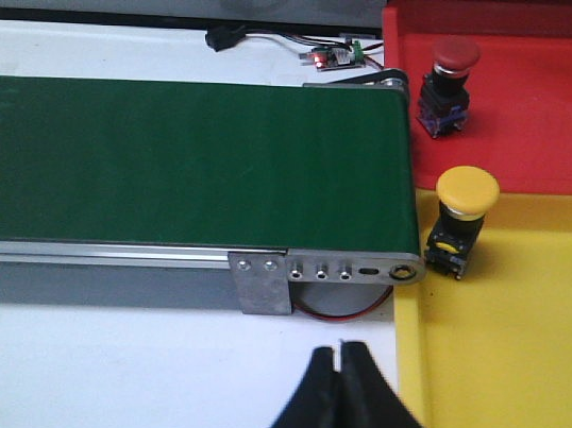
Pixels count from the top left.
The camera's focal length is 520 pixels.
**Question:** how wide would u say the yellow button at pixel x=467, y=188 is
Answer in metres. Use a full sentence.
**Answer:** The estimated width of the yellow button at pixel x=467, y=188 is 0.036 m.

